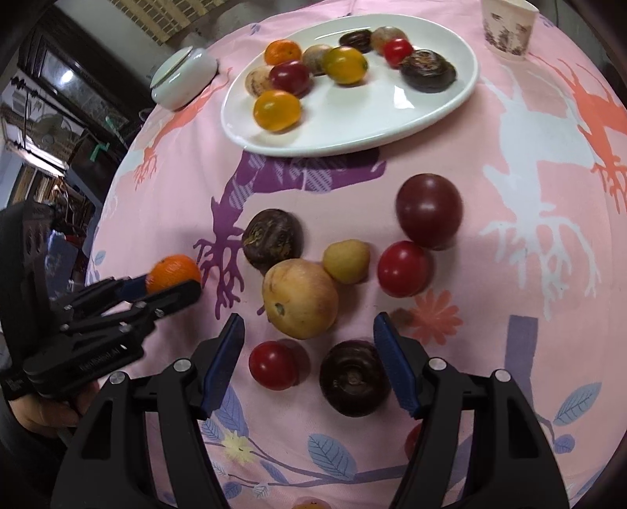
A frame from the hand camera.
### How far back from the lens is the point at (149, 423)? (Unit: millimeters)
Depth: 182 mm.

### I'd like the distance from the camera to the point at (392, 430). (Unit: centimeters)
11.1 cm.

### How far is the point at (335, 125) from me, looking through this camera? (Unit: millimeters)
176 mm, roughly.

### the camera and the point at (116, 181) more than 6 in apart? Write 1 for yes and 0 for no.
1

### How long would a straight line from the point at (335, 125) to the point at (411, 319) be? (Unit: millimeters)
Around 156 mm, point to point.

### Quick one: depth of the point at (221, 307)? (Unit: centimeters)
About 18.1 cm from the camera.

